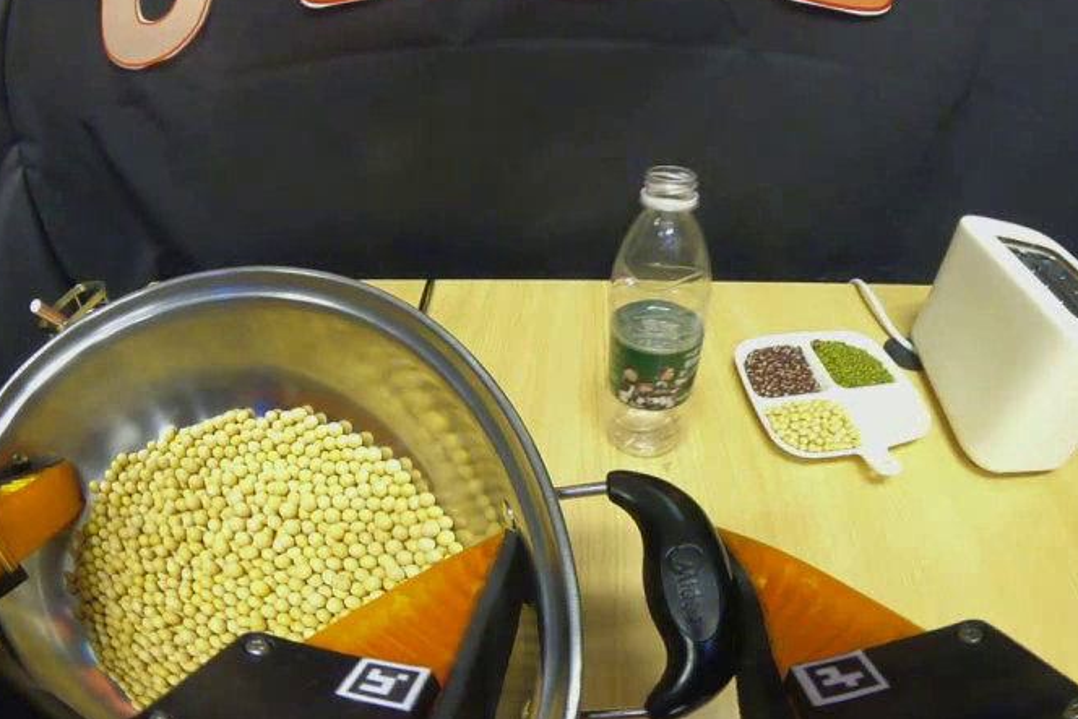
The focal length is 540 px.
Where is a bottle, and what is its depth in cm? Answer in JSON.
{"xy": [661, 262], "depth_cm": 24.7}
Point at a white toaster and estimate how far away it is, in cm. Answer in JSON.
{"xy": [1030, 338], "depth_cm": 23.7}
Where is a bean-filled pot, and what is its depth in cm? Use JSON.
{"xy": [236, 330], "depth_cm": 18.6}
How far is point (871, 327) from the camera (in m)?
0.452
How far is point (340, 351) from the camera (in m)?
0.186
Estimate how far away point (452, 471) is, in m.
0.174
